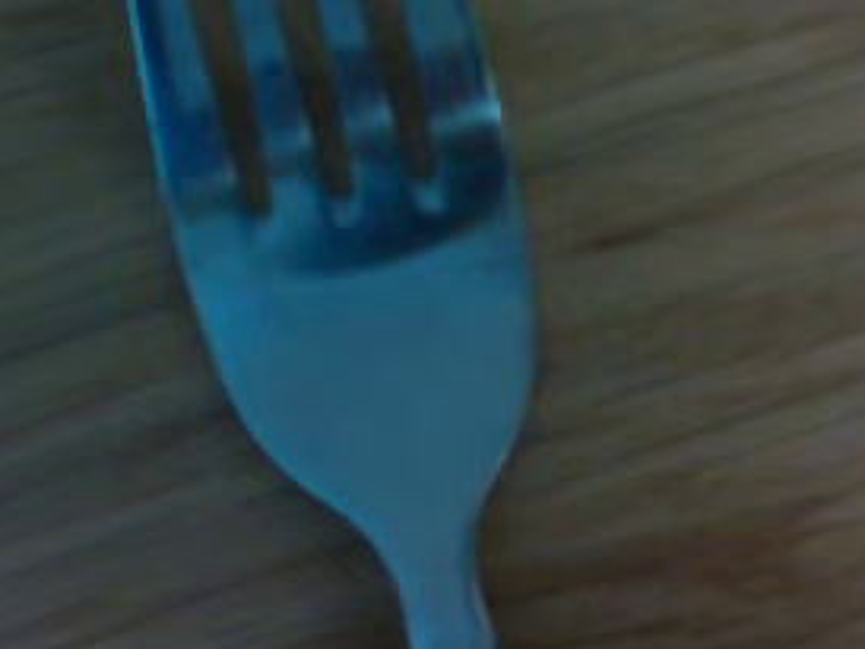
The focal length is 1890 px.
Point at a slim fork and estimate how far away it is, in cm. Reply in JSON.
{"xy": [365, 308], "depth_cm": 15.1}
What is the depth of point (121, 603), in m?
0.151
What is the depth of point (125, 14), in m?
0.159
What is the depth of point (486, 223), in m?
0.152
